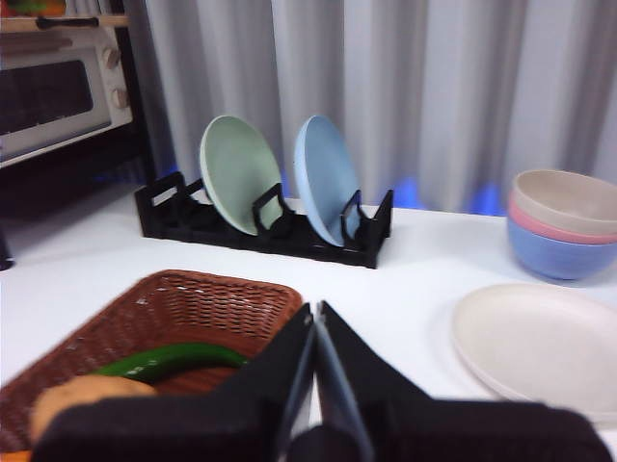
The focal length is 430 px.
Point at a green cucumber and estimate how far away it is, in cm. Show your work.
Pixel: (169, 359)
Edge pixels: (166, 346), (172, 373)
Size in pixels = √((172 - 166)² + (373 - 346)²) = 28 px
Physical size ≈ 2.6 cm
Distance from the camera = focal length × physical size / size in pixels = 430 × 2.6 / 28 = 39.9 cm
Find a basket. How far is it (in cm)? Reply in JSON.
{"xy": [184, 303], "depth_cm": 50.2}
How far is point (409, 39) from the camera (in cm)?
72.3
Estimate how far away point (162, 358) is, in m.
0.409
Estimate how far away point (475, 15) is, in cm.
64.8
